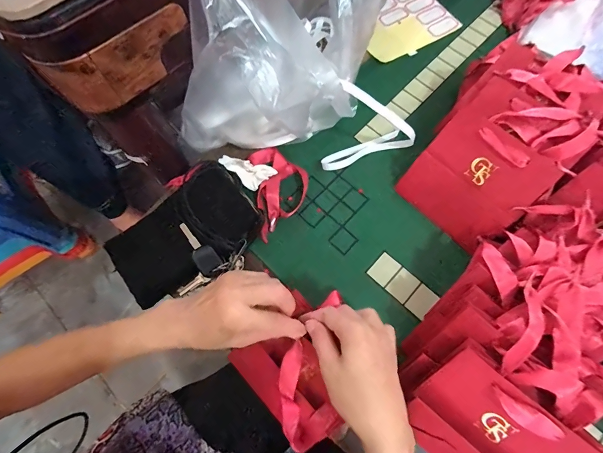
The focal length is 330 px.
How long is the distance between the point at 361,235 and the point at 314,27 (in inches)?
11.58

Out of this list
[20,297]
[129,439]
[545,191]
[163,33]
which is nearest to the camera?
[163,33]

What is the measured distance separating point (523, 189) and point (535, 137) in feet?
0.202

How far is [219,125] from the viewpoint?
0.426 m

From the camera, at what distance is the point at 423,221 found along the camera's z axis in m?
0.471

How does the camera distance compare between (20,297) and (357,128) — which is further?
(20,297)

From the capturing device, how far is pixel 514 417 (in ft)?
0.985

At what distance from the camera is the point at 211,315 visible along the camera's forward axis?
31.0cm

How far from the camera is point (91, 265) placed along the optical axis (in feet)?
3.179

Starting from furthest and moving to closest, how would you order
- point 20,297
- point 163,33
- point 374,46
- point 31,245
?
point 20,297 > point 31,245 > point 374,46 > point 163,33

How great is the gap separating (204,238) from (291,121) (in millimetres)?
187

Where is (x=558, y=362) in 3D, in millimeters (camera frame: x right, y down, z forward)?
(231, 122, 298)

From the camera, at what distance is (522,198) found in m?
0.404

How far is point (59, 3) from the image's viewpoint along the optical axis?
0.874ft

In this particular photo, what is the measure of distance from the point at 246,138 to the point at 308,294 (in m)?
0.226

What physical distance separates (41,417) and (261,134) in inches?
37.61

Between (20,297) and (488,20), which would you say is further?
(20,297)

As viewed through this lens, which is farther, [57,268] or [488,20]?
[57,268]

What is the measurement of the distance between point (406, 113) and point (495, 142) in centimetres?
16.3

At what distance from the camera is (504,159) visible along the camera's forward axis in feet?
1.335

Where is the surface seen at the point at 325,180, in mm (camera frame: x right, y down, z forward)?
(35, -67, 485)

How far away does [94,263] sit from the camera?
970mm

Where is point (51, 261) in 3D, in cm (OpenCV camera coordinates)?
(-73.2, 10.3, 97.2)
